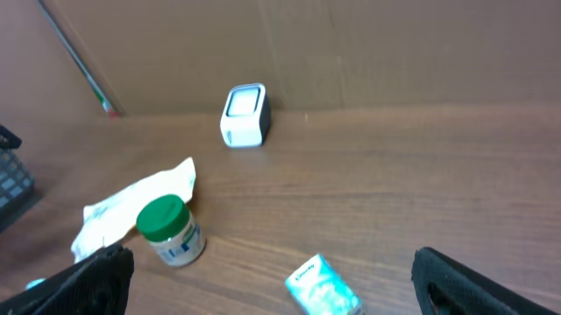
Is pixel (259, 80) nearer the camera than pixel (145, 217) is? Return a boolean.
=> false
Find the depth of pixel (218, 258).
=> 39.8 centimetres
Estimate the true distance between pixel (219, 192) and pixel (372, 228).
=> 27.0 centimetres
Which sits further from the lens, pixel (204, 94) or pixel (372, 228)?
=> pixel (204, 94)
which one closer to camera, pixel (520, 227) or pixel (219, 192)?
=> pixel (520, 227)
